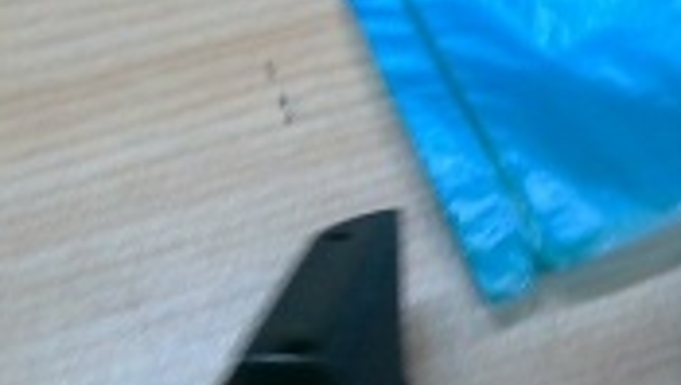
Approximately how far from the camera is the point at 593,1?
5.13 inches

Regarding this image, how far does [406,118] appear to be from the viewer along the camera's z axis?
0.126 metres

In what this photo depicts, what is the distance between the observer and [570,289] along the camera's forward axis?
110 millimetres

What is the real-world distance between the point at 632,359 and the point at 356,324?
0.149ft

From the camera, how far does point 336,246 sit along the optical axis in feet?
0.294

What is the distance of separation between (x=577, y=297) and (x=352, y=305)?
4.3 cm

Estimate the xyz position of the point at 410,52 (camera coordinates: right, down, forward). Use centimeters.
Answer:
(1.1, -2.1, 13.1)

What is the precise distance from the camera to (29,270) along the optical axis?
12.6cm

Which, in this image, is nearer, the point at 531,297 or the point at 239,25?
the point at 531,297

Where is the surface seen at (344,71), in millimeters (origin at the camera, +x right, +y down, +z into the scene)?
(1, -18, 133)

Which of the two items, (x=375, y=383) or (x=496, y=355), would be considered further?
(x=496, y=355)

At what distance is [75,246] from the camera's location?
0.126 metres

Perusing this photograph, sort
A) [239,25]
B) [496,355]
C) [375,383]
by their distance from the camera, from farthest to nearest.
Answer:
[239,25]
[496,355]
[375,383]

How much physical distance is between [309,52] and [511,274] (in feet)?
0.160

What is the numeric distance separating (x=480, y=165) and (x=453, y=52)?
2.0 centimetres

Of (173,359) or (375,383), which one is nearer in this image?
(375,383)

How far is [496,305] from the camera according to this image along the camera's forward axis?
11.1cm

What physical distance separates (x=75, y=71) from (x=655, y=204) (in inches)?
3.54

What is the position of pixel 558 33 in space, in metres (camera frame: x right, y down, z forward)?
(0.034, -0.025, 0.129)

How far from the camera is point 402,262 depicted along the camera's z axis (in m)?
0.113

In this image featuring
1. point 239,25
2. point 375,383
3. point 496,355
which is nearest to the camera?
point 375,383

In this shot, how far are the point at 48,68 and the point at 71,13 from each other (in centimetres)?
1.1

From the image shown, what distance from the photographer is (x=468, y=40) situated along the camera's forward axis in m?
0.131
